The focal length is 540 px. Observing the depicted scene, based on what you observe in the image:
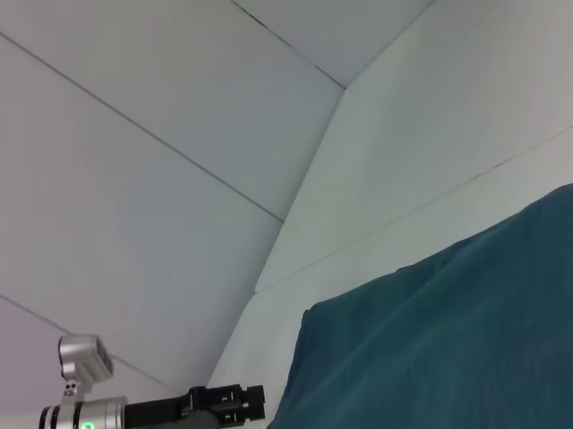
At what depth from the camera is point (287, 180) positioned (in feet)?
3.95

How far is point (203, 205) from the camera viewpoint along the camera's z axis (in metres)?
1.10

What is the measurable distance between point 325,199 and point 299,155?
0.897ft

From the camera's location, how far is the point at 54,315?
93.7 cm

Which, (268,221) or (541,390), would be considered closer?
(541,390)

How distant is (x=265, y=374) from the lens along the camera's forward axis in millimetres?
747

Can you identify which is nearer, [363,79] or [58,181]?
[58,181]

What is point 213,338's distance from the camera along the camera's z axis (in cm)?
105.3

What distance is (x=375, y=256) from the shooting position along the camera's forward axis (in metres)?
0.66

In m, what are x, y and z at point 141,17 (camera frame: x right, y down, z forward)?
(-0.309, -0.411, 1.120)

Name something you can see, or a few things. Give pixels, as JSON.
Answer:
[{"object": "shirt", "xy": [447, 339]}]

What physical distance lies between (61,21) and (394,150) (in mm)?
691

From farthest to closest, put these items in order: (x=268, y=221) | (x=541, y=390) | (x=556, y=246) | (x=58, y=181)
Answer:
(x=268, y=221) > (x=58, y=181) > (x=556, y=246) > (x=541, y=390)

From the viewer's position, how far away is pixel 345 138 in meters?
1.11

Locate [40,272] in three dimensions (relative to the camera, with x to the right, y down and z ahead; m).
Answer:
(-0.432, 0.094, 0.941)

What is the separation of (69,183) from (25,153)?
0.289ft

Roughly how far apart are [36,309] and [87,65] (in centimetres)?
46.6

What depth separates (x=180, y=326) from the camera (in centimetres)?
103.0
